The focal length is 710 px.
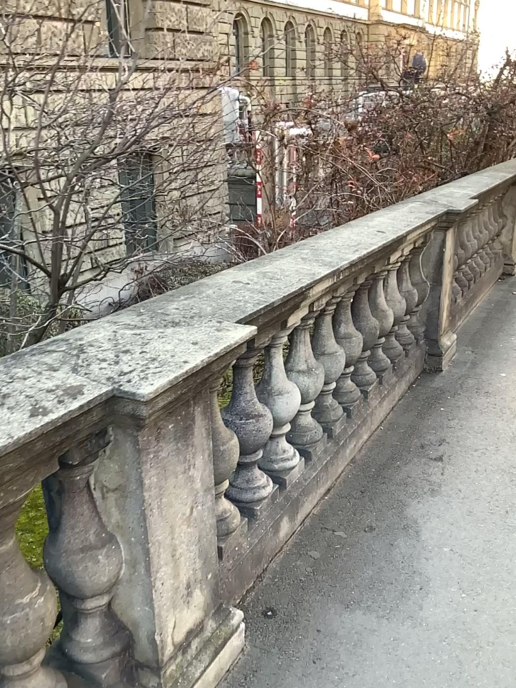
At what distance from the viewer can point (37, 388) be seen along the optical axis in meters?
1.43

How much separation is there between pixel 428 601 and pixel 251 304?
47.7 inches

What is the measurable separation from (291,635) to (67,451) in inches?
43.8

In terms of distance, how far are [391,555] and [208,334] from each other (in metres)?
1.36

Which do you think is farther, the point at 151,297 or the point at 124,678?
the point at 151,297

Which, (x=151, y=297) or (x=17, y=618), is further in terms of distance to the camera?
(x=151, y=297)

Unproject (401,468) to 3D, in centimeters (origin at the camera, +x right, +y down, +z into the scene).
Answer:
(67, 58, 332)

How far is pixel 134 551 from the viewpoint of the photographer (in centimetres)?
175

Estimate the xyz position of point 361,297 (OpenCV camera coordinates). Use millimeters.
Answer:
(498, -222, 3409)

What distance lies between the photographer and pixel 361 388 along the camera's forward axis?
11.6 feet

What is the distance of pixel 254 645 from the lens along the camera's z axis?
221 cm

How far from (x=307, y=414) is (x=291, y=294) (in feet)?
2.56

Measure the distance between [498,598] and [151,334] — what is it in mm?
1564

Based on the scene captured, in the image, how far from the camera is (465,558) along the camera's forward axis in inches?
104

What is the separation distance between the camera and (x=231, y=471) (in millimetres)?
2489

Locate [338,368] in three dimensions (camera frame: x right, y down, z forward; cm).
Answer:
(36, 11, 318)

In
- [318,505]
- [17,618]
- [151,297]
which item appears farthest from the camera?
[318,505]

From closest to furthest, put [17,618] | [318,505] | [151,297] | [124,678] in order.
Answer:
[17,618] → [124,678] → [151,297] → [318,505]

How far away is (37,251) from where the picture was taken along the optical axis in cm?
212

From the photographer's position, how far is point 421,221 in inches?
150

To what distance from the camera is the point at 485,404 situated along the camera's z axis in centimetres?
403

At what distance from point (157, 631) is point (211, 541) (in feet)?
0.97
